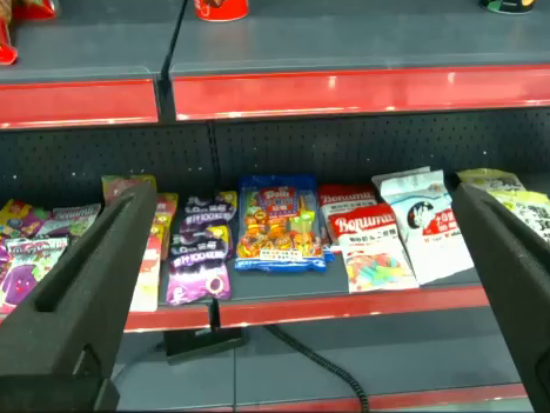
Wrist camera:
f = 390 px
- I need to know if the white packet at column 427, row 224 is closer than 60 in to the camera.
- yes
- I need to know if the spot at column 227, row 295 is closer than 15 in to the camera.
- no
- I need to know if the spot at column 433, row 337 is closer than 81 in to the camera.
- yes
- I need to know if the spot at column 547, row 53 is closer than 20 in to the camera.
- yes
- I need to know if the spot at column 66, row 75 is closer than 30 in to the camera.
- yes
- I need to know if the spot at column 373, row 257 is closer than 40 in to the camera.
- yes
